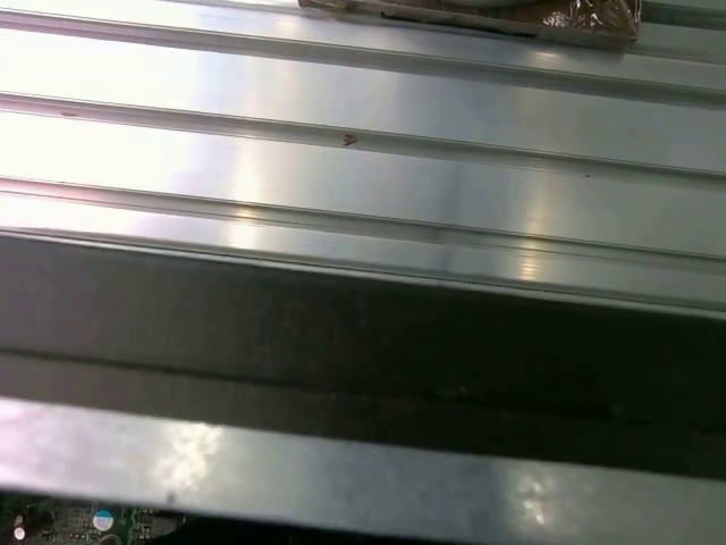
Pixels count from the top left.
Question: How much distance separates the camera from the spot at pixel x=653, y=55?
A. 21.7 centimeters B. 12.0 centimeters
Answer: A

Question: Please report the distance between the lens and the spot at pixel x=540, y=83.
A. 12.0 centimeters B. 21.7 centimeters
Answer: B

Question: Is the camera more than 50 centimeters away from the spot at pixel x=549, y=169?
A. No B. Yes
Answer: A

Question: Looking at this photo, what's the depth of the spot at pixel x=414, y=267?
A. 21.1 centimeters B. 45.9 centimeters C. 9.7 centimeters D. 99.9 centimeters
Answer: A

